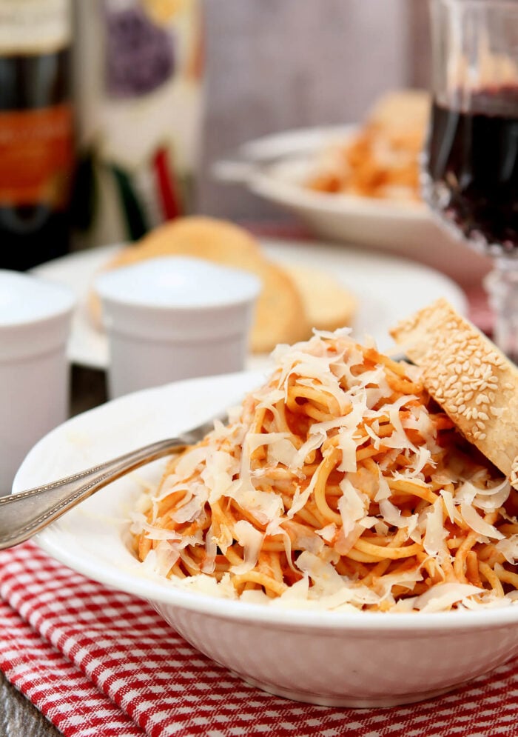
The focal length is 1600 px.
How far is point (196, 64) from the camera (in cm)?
94.8
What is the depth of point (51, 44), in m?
0.889
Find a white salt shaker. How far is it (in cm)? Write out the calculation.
Position in the image: (175, 320)
Edge pixels: (108, 338), (254, 299)
Apparent size = √((254 − 108)² + (338 − 299)²) = 151 px
True size ≈ 7.0 cm
Depth = focal length × true size ÷ apparent size = 1600 × 7.0 ÷ 151 = 74.2 cm
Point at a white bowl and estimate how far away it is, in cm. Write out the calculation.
Position in the image: (346, 212)
Edge pixels: (240, 149), (484, 274)
Apparent size = √((484 − 240)² + (274 − 149)²) = 274 px
True size ≈ 17.0 cm
Depth = focal length × true size ÷ apparent size = 1600 × 17.0 ÷ 274 = 99.3 cm
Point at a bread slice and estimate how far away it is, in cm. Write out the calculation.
Position in the image: (323, 298)
Edge pixels: (291, 265), (348, 326)
Apparent size = √((348 − 291)² + (326 − 265)²) = 83 px
True size ≈ 4.5 cm
Depth = focal length × true size ÷ apparent size = 1600 × 4.5 ÷ 83 = 86.7 cm
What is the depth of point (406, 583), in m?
0.574
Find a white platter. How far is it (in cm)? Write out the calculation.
Position in the image: (348, 266)
Edge pixels: (34, 272), (454, 284)
Apparent size = √((454 − 34)² + (284 − 272)²) = 420 px
True size ≈ 23.8 cm
Depth = focal length × true size ÷ apparent size = 1600 × 23.8 ÷ 420 = 90.7 cm
